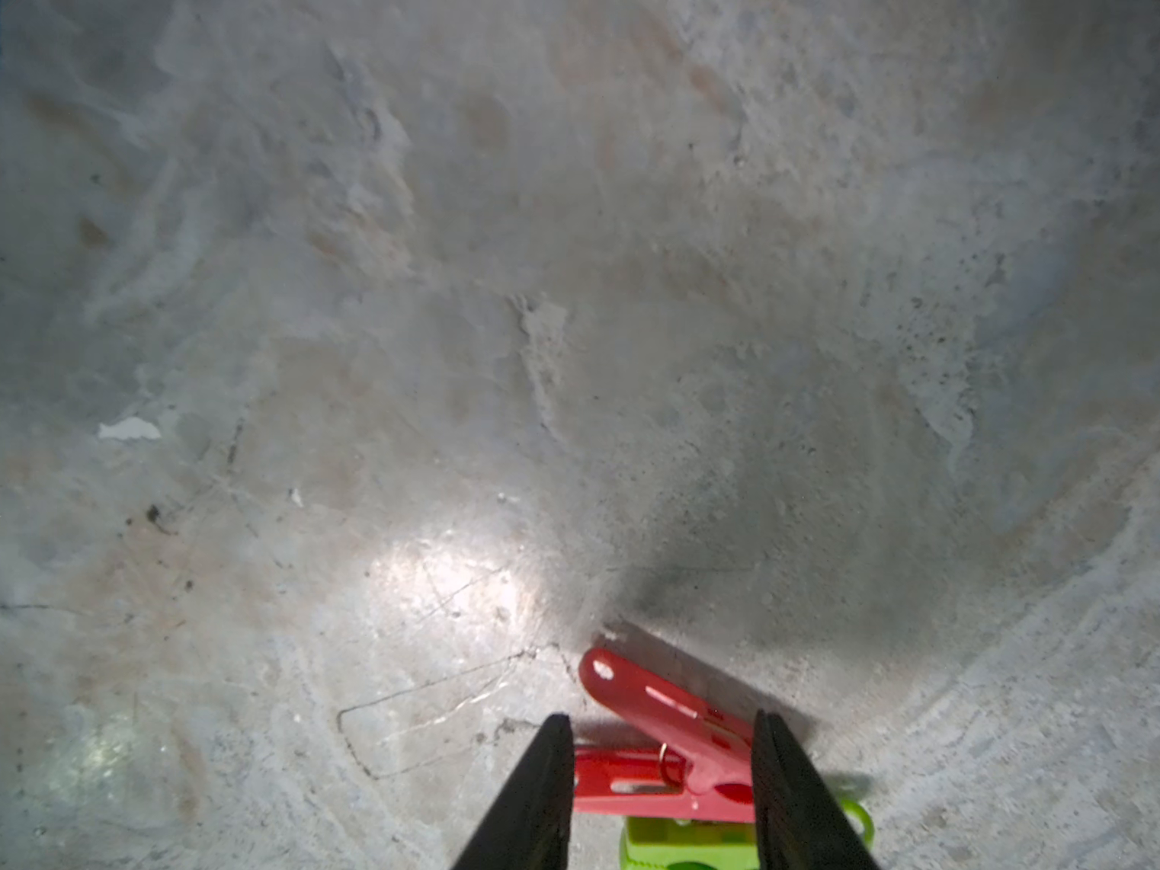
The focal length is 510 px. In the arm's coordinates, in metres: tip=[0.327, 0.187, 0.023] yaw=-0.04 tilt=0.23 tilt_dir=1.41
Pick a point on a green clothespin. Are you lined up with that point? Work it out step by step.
Green clothespin: pixel (684, 863)
Spot straight below the gripper: (647, 701)
Offset right in the image: about 0.009 m
Offset up in the image: about -0.041 m
Image right, in the arm's axes = (cos(yaw), sin(yaw)) = (cos(-0.04), sin(-0.04)) = (0.999, -0.040)
Image up, in the arm's axes = (-sin(yaw), cos(yaw)) = (0.040, 0.999)
Move = offset right * image right + offset up * image up = 0.009 * (0.999, -0.040) + (-0.041) * (0.040, 0.999) = (0.007, -0.041) m
New position = tip + move = (0.327, 0.187) + (0.007, -0.041) = (0.334, 0.146) m
Distance to move = sqrt(0.007^2 + (-0.041)^2) = 0.042 m
Lined up (within 0.02 m)? 0.042 >= 0.02, so no
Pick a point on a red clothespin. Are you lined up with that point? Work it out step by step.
Red clothespin: pixel (658, 785)
Spot straight below the gripper: (647, 701)
Offset right in the image: about 0.003 m
Offset up in the image: about -0.020 m
Image right, in the arm's axes = (cos(yaw), sin(yaw)) = (cos(-0.04), sin(-0.04)) = (0.999, -0.040)
Image up, in the arm's axes = (-sin(yaw), cos(yaw)) = (0.040, 0.999)
Move = offset right * image right + offset up * image up = 0.003 * (0.999, -0.040) + (-0.020) * (0.040, 0.999) = (0.002, -0.020) m
New position = tip + move = (0.327, 0.187) + (0.002, -0.020) = (0.329, 0.167) m
Distance to move = sqrt(0.002^2 + (-0.020)^2) = 0.02010 m
Lined up (within 0.02 m)? 0.02010 >= 0.02, so no
